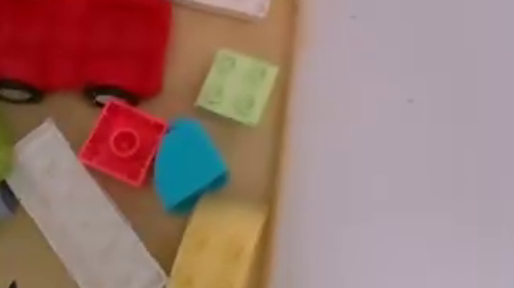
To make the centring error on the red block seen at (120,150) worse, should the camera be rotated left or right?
Right
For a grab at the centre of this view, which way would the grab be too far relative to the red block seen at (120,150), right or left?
Right
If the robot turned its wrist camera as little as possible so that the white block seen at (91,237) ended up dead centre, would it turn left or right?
Left
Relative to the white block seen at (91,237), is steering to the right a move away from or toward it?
Away from
